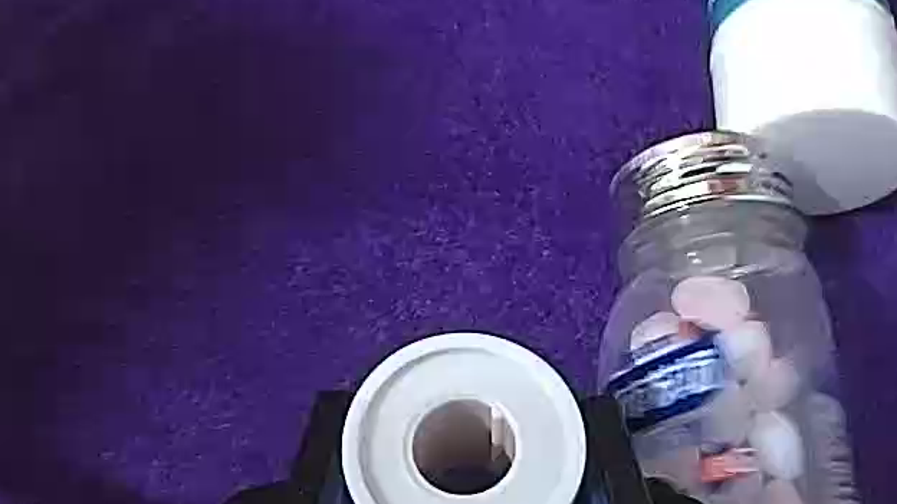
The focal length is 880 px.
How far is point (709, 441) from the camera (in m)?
0.108
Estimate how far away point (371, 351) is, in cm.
15.0
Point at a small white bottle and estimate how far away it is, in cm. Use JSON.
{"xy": [804, 32], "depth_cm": 13.7}
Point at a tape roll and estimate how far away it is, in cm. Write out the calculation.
Pixel: (460, 434)
Edges: (342, 468), (582, 468)
Apparent size = 582 - 342 = 240 px
Actual size ≈ 2.7 cm
Distance from the camera = focal length * actual size / apparent size = 880 * 2.7 / 240 = 9.9 cm
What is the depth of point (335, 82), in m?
0.179
